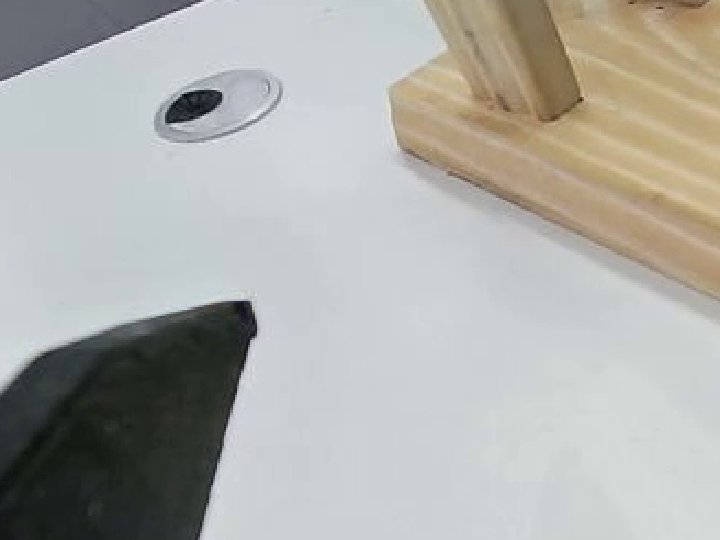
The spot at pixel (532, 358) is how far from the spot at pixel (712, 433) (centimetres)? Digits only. 5.7
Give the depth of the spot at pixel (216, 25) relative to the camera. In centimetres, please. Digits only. 43.3
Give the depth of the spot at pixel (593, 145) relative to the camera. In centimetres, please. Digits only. 21.7
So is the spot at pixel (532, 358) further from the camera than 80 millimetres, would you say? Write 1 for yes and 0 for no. 1
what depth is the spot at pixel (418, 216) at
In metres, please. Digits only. 0.267
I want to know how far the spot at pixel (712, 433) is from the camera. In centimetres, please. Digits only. 16.9
